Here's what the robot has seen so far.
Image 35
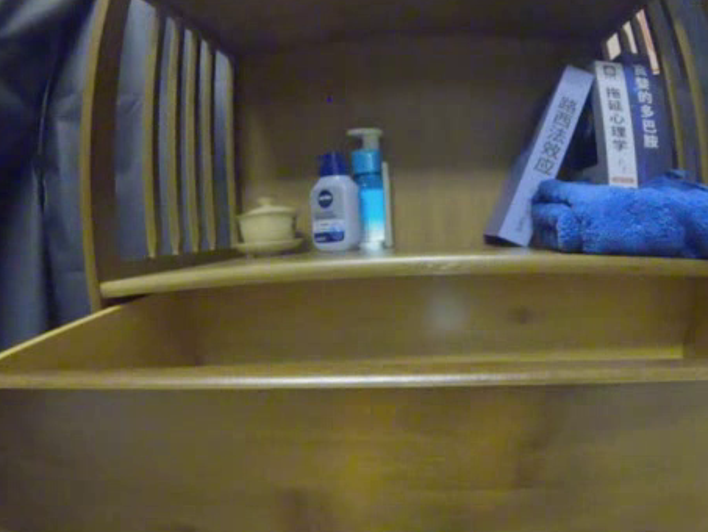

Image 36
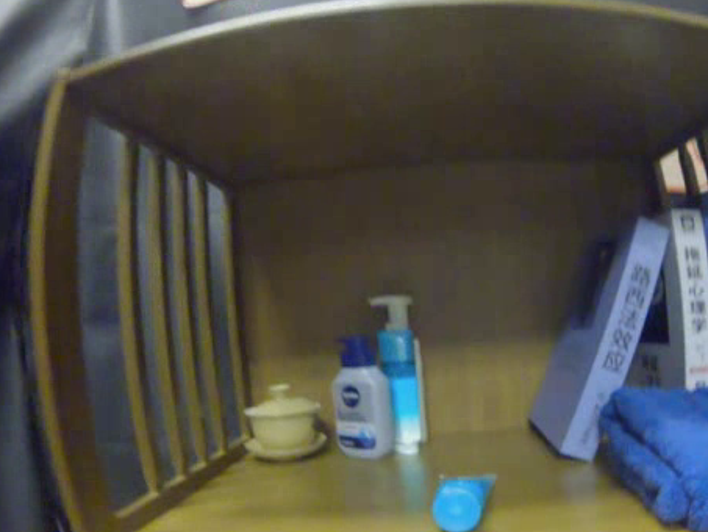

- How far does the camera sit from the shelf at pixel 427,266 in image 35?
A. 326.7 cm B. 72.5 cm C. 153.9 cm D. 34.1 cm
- D
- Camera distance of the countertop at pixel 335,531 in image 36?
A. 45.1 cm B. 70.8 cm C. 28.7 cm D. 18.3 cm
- C
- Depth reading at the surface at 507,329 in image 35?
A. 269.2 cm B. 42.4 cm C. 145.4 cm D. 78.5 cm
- B
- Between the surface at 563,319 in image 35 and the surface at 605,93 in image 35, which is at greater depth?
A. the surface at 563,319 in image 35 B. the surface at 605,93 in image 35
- B
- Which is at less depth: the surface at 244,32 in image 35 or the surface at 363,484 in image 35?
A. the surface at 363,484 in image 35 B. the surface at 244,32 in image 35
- A
